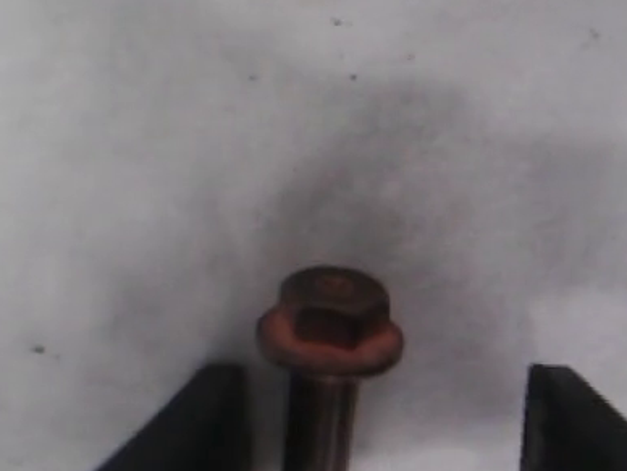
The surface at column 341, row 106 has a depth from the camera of 11.2 centimetres.
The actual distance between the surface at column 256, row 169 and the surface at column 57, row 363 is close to 4.0 centimetres.
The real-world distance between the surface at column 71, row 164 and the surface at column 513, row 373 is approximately 7.4 centimetres.
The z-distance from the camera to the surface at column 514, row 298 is 12.5 centimetres.
